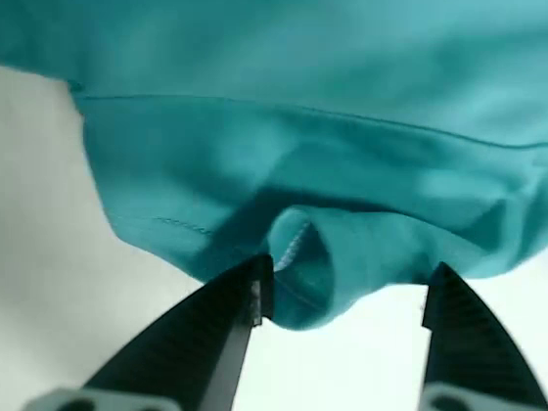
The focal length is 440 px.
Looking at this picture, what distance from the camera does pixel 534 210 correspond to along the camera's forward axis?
0.118 metres

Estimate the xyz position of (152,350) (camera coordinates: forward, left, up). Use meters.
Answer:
(0.093, 0.025, -0.030)

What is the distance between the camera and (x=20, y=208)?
0.149m

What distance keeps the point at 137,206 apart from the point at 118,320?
0.209 ft

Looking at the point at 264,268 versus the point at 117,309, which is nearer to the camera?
the point at 264,268

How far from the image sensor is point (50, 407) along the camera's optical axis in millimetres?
74

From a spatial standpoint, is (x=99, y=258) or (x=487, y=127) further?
(x=99, y=258)

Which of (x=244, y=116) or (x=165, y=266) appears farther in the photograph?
(x=165, y=266)

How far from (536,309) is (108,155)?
0.473 feet

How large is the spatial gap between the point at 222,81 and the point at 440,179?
2.48 inches

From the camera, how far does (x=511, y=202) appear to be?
0.118m

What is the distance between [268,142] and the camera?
11.9 centimetres

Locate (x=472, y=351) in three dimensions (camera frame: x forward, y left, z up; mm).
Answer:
(86, -39, -29)

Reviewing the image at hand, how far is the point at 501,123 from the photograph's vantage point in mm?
109

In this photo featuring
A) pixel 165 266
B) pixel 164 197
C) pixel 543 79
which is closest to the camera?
pixel 543 79

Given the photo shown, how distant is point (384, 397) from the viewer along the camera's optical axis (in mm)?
179

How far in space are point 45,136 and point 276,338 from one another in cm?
10.4

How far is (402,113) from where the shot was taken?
0.360ft

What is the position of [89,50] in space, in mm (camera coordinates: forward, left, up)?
(109, 44, 37)

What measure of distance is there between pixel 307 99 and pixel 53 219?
0.095 metres

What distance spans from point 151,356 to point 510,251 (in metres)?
0.097

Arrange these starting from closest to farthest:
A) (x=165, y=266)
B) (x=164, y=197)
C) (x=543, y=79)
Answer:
(x=543, y=79) < (x=164, y=197) < (x=165, y=266)

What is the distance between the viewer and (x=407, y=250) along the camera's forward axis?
12.0 cm
